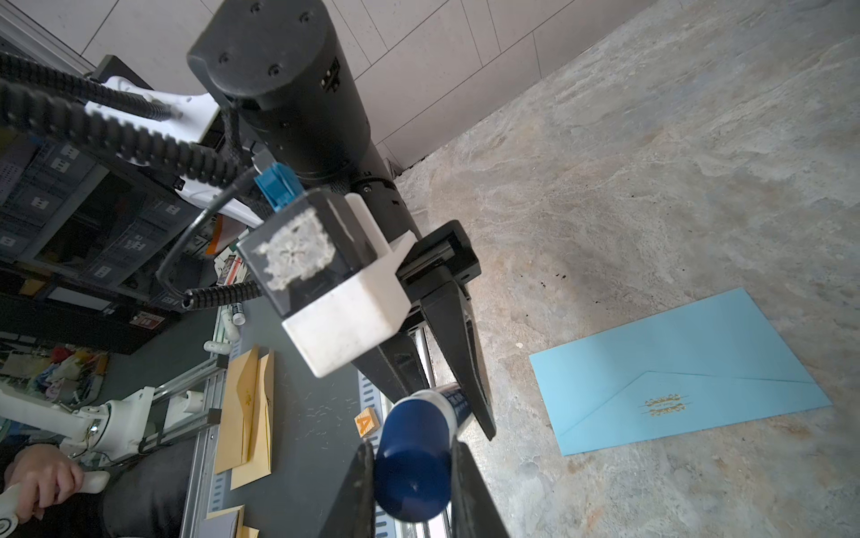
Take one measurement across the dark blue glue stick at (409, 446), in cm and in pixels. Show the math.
Physical size ≈ 2.1 cm
Opposite edges: (380, 439), (450, 457)
Size in pixels = √((450 - 380)² + (457 - 439)²) = 72 px
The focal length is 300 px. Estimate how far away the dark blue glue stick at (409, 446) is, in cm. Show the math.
Depth = focal length × physical size / size in pixels = 300 × 2.1 / 72 = 8.8 cm
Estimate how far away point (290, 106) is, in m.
0.129
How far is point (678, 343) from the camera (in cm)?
31.9
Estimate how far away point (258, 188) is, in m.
0.107
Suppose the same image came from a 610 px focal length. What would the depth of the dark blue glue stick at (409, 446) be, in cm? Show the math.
Depth = focal length × physical size / size in pixels = 610 × 2.1 / 72 = 17.8 cm
